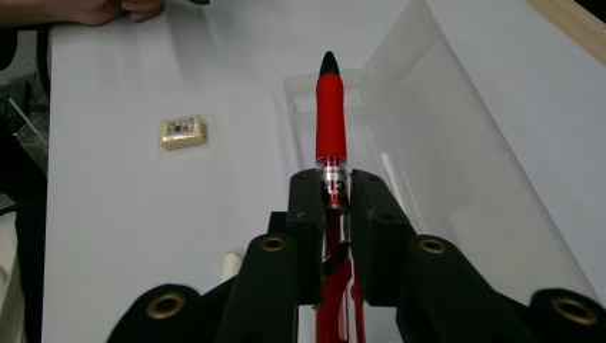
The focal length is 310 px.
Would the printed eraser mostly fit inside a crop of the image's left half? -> yes
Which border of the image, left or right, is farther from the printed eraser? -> right
